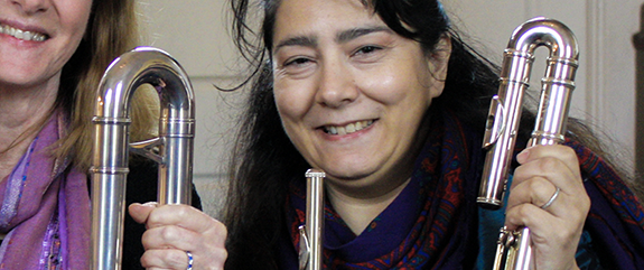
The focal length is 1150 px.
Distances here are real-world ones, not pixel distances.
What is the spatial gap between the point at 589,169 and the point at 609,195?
4 centimetres

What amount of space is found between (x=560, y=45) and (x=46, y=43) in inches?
25.1

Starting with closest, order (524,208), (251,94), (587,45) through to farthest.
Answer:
(524,208)
(251,94)
(587,45)

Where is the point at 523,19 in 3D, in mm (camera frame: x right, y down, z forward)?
(759, -437, 4417)

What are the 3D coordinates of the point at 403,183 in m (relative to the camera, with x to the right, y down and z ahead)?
(0.11, 0.06, 1.51)

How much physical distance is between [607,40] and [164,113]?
3.56m

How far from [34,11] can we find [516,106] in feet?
2.01

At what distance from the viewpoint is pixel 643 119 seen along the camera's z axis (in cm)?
428

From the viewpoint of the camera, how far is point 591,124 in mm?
1800

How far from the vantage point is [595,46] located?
14.3 feet

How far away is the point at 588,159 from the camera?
1421mm

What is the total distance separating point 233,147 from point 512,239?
580 mm

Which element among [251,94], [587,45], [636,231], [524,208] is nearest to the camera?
[524,208]

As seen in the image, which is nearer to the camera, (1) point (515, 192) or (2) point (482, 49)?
(1) point (515, 192)

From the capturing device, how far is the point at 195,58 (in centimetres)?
441

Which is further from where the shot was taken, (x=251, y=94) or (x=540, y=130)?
(x=251, y=94)

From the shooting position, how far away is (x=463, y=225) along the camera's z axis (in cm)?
144

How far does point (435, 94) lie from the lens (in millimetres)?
1527

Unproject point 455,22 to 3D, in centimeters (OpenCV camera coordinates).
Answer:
(20, -17, 173)

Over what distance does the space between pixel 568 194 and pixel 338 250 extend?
351 mm

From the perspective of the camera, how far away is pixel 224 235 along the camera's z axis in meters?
1.11

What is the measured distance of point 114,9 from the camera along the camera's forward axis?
1.56 m

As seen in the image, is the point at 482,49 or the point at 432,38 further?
the point at 482,49
